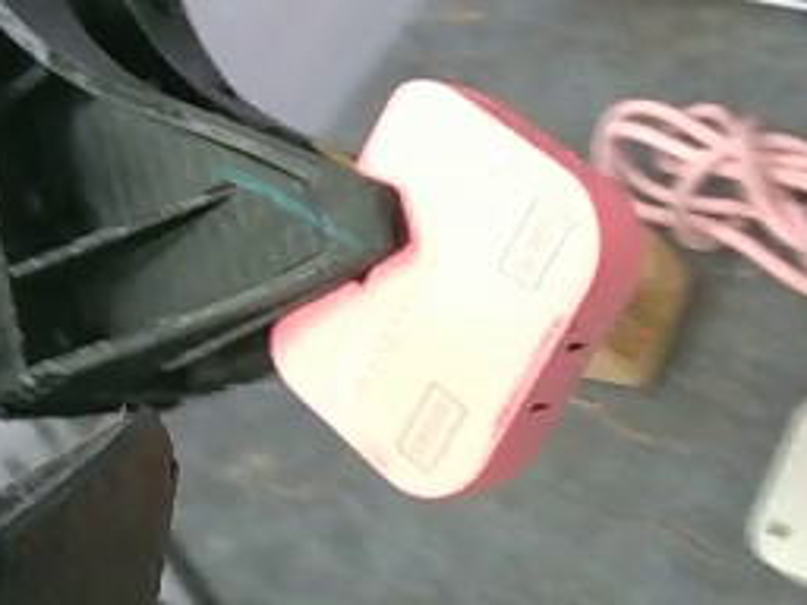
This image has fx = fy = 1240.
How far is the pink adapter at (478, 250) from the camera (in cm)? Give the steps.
Physical size ≈ 6.6 cm
Endpoints: (357, 452), (548, 136)
Size in pixels = √((548 − 357)² + (452 − 136)²) = 369 px
Distance from the camera = focal length × physical size / size in pixels = 1240 × 6.6 / 369 = 22.2 cm
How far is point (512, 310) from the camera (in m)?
0.20
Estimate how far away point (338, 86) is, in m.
0.77
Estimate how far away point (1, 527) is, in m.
0.11
